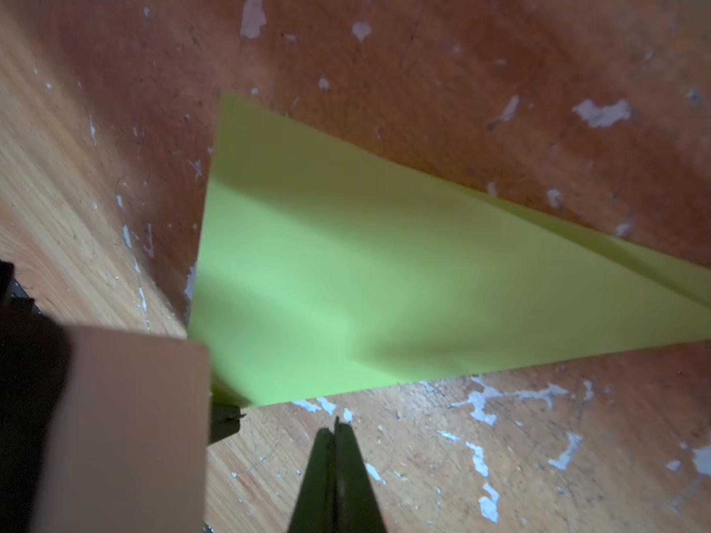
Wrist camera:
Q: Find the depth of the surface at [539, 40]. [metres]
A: approximately 0.081 m
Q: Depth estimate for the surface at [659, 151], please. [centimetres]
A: approximately 8.0 cm
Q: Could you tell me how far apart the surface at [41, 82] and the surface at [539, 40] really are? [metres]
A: approximately 0.209 m
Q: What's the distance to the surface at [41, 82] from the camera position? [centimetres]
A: approximately 14.6 cm
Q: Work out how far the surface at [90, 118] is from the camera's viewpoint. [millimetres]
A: approximately 141 mm
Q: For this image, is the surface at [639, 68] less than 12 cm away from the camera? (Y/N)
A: Y
